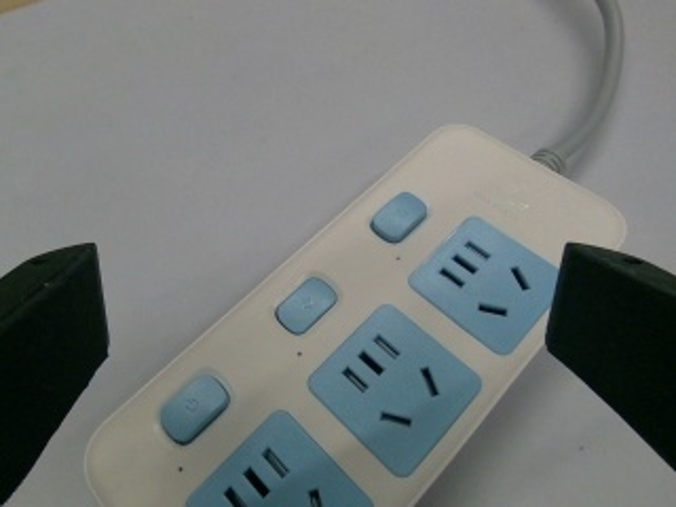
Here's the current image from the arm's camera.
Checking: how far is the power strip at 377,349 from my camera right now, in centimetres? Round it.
Approximately 13 centimetres.
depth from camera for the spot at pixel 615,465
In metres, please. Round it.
Approximately 0.14 metres.
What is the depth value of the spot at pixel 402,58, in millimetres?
231 millimetres, roughly.
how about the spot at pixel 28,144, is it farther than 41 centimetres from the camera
no
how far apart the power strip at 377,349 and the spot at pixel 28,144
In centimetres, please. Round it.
Somewhere around 20 centimetres.
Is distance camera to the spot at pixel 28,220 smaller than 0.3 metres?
yes
